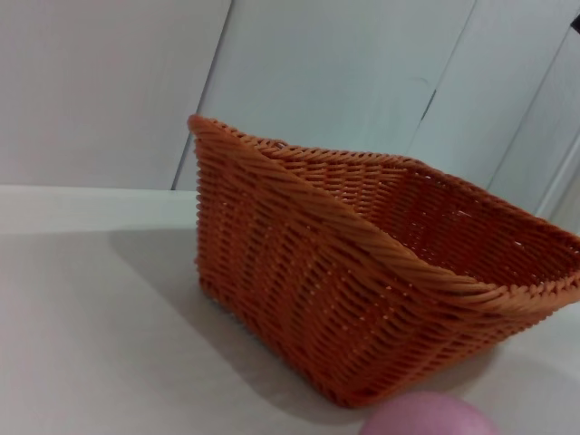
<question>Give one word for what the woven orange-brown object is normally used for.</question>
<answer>Storage</answer>
<question>I'd like to know which is nearer the camera: the spot at pixel (43, 410) or the spot at pixel (361, 171).</question>
<answer>The spot at pixel (43, 410).</answer>
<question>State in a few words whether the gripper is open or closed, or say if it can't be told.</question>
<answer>Can't tell from this view.</answer>
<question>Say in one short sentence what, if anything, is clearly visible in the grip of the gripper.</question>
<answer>Nothing can be seen in the gripper's grip.</answer>
